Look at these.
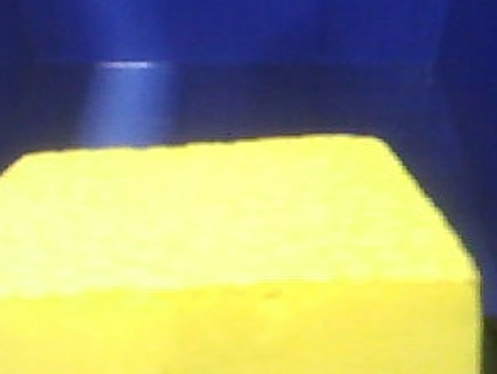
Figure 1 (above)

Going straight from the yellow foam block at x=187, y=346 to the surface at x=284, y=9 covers 558 mm.
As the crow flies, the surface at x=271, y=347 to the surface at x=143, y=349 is 11 mm.
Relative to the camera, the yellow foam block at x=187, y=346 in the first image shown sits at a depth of 74 mm.
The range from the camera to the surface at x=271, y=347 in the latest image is 76 mm.
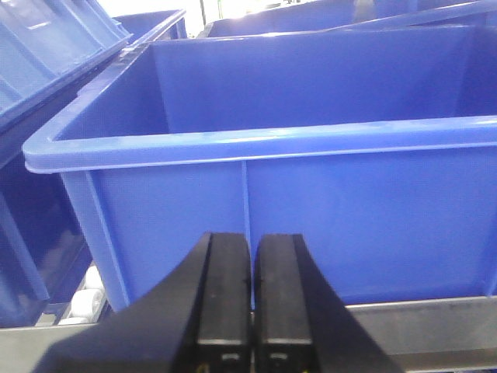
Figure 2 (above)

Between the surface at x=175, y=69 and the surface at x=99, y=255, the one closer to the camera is the surface at x=99, y=255.
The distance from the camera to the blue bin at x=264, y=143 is 237 mm.
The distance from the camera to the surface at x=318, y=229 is 282 mm.
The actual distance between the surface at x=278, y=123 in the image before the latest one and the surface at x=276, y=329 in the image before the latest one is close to 521 mm.
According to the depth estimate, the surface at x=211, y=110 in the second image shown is 581 mm from the camera.
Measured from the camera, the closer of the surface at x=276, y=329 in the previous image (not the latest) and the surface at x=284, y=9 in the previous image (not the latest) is the surface at x=276, y=329 in the previous image (not the latest).
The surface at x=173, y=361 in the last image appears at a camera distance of 61 mm.
